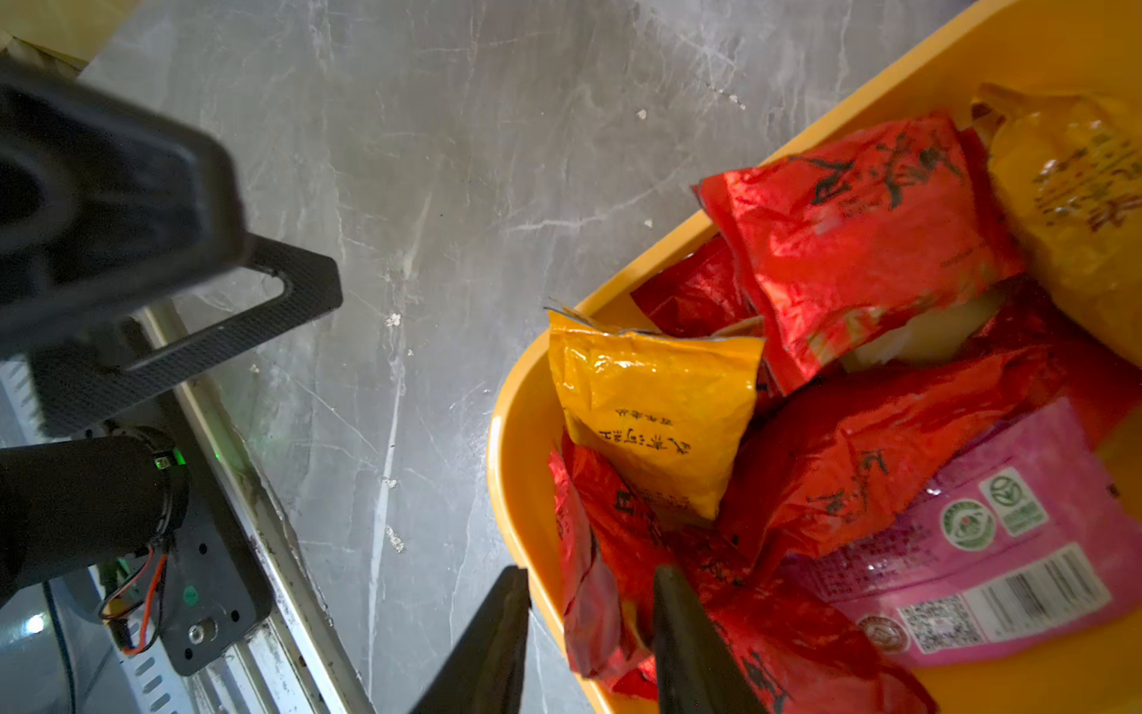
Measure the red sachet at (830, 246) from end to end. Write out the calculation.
Physical span ≈ 7.0 cm
Endpoints: (742, 288), (971, 180)
Span in the image = √((971 − 742)² + (288 − 180)²) = 253 px
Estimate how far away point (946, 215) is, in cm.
10.3
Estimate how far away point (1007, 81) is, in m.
0.13
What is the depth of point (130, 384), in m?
0.11
